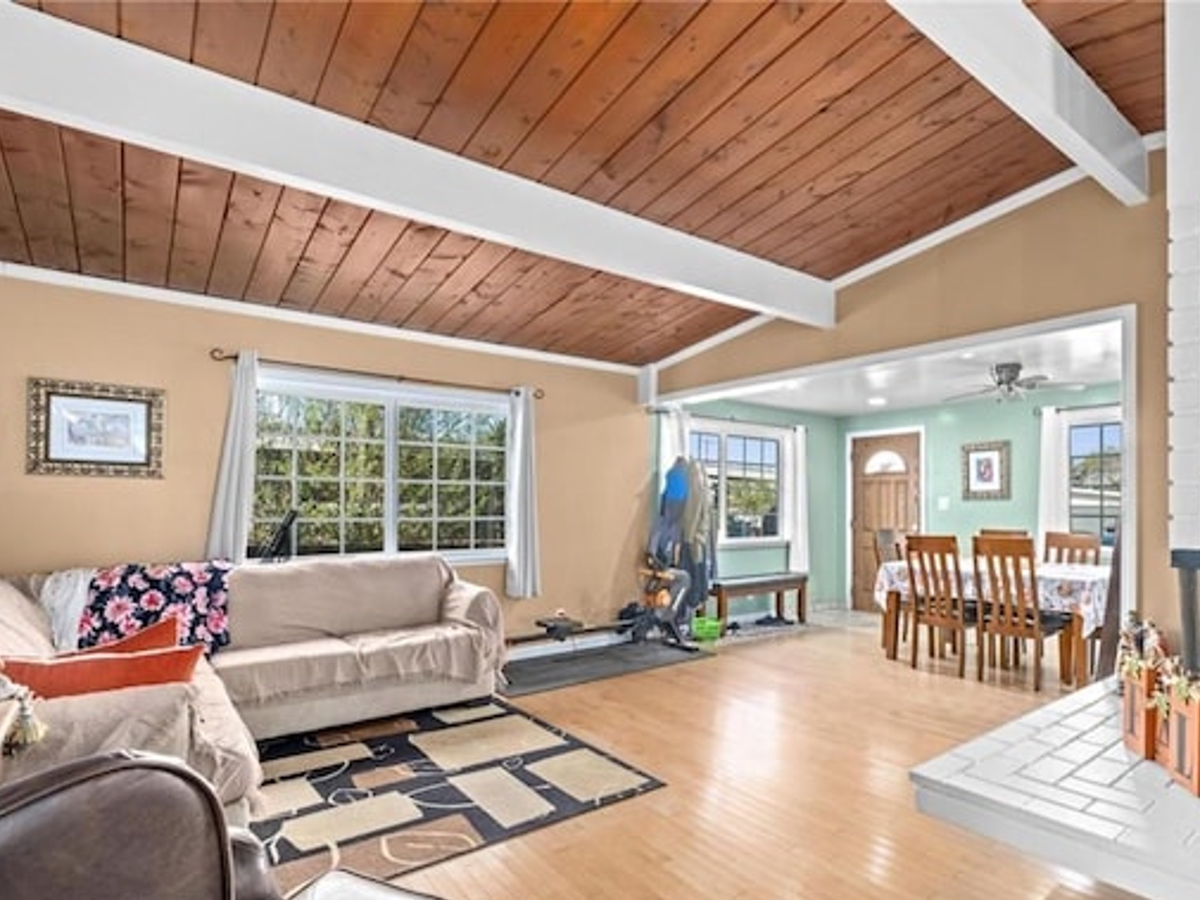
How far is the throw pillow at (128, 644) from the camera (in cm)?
255.7
